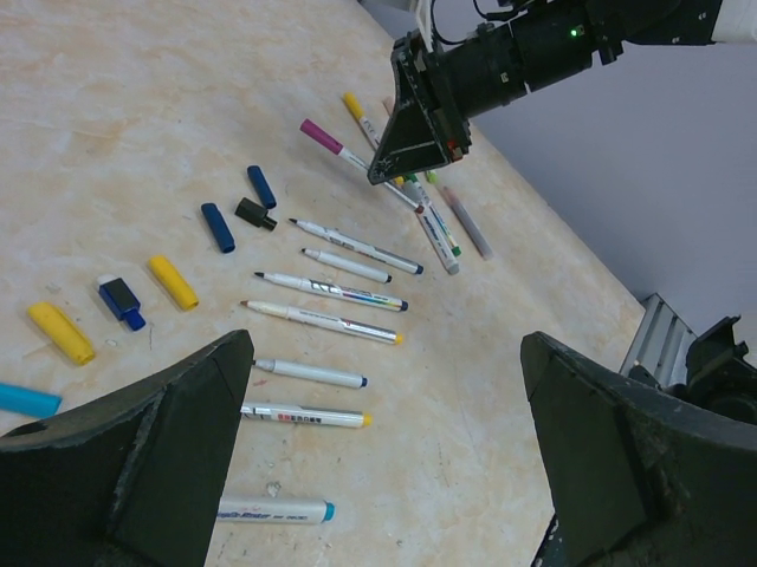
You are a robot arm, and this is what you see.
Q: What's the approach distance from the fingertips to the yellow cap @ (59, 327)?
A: 6cm
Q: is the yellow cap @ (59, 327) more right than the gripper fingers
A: nope
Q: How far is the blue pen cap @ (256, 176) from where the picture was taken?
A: 40cm
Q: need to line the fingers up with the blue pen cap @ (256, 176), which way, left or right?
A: left
